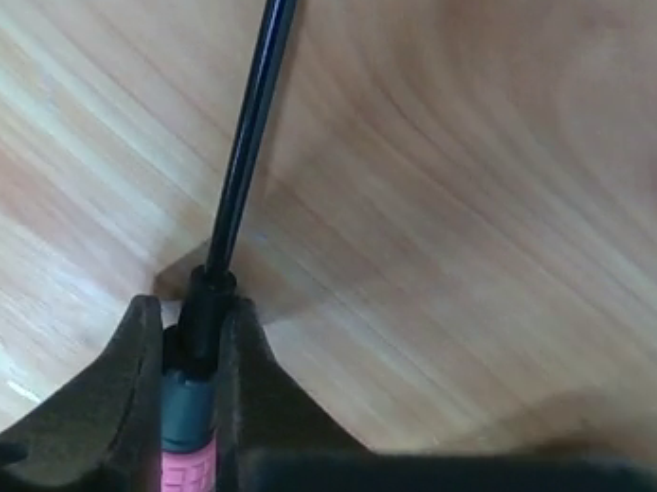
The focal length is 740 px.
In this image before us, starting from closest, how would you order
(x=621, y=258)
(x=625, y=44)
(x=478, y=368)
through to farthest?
(x=625, y=44)
(x=621, y=258)
(x=478, y=368)

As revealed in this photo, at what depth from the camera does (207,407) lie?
0.468 ft

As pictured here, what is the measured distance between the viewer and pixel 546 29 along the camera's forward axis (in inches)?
4.27

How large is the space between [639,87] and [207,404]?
9.2cm

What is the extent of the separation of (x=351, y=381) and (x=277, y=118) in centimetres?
6.4

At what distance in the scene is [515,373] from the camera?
152mm

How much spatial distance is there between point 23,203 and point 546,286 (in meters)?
0.100

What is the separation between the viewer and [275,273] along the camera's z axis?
0.469 ft

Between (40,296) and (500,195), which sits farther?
(40,296)

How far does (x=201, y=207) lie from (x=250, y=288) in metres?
0.021

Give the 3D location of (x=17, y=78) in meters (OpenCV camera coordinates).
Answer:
(-0.054, -0.029, 0.122)

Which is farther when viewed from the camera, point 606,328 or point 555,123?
point 606,328

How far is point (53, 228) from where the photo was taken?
0.142 meters

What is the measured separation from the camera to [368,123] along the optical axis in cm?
12.1

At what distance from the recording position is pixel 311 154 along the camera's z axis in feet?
0.412

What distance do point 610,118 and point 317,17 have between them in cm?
4.7

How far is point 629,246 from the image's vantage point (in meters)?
0.131

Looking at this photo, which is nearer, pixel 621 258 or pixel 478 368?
pixel 621 258

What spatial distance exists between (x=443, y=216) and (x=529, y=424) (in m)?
0.057

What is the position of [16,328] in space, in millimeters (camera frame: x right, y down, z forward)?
(-72, 19, 163)

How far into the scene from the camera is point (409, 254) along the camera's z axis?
0.448 feet

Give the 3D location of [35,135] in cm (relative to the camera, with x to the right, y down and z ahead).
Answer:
(-5.4, -2.0, 12.9)

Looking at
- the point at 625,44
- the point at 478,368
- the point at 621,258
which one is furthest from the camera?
the point at 478,368
